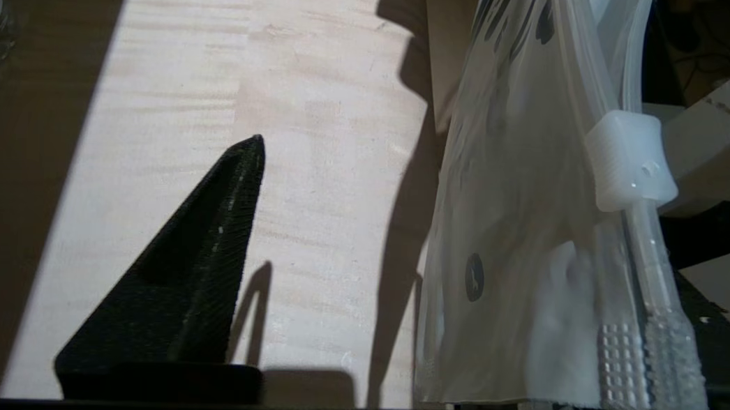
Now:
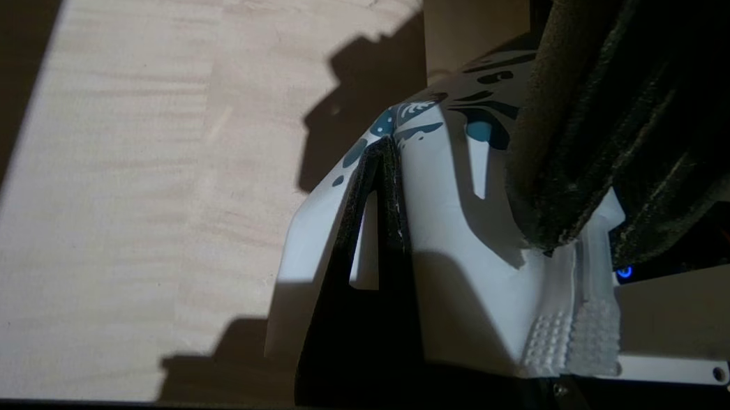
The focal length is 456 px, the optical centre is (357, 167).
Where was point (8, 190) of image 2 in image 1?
[67, 191]
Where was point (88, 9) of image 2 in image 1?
[134, 40]
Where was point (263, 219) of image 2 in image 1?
[285, 216]
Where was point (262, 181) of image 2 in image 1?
[284, 182]
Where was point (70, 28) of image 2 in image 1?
[119, 56]
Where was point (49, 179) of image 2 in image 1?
[101, 182]
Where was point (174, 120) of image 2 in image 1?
[207, 131]
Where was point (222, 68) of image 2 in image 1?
[248, 86]
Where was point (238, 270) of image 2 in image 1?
[263, 259]
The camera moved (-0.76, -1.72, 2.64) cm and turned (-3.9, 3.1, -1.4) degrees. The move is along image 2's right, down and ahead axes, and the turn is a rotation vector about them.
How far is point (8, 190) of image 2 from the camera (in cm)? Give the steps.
Match in image 1: (67, 191)
Lens distortion: small
With the camera's turn undone = (67, 191) rotated by (3.9, -3.1, 1.4) degrees = (31, 153)
Disparity in y = 153 - 190 = -37 px
Pixels from centre = 153 - 167 = -14 px
Depth = (focal length · move down - pixels from centre · move ahead) / disparity = (456 · (-1.72) - (-14) · 2.64) / (-37) = (-784.32 - (-36.96)) / (-37) = -747.36 / (-37) = 20.2 cm
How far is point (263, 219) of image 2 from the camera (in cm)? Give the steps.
Match in image 1: (285, 216)
Lens distortion: small
With the camera's turn undone = (285, 216) rotated by (3.9, -3.1, 1.4) degrees = (259, 183)
Disparity in y = 183 - 219 = -36 px
Pixels from centre = 183 - 167 = 16 px
Depth = (focal length · move down - pixels from centre · move ahead) / disparity = (456 · (-1.72) - 16 · 2.64) / (-36) = (-784.32 - 42.24) / (-36) = -826.56 / (-36) = 23.0 cm
